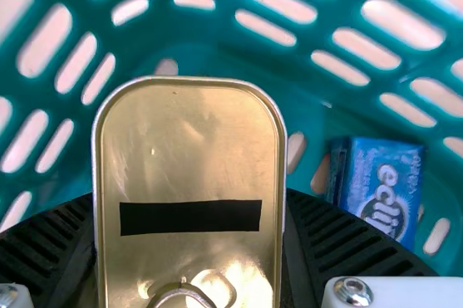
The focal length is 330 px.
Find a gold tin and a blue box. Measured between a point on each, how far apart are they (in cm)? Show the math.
Gold tin: pixel (189, 276), depth ≈ 9.8 cm
Blue box: pixel (376, 174), depth ≈ 14.1 cm
Difference across the image ≈ 8.4 cm
Depth difference = 14.1 − 9.8 = 4.3 cm
Distance = √(difference across the image² + depth difference²) = √(8.4² + 4.3²) = 9.4 cm
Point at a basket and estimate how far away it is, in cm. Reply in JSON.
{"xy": [376, 56], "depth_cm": 11.2}
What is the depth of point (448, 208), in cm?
17.0
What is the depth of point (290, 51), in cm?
13.1
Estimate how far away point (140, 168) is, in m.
0.096
